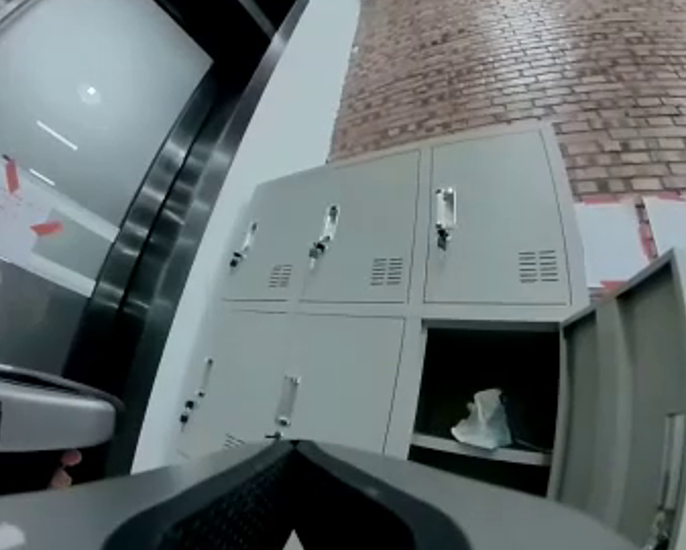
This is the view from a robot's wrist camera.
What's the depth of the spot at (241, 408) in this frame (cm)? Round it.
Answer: 65 cm
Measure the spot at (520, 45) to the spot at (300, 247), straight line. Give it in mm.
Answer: 1653 mm
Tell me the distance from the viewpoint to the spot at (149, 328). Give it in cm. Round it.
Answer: 69 cm
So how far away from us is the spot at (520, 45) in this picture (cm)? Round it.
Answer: 134 cm
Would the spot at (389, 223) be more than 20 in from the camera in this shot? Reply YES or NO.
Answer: YES
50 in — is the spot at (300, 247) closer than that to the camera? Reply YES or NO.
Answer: YES
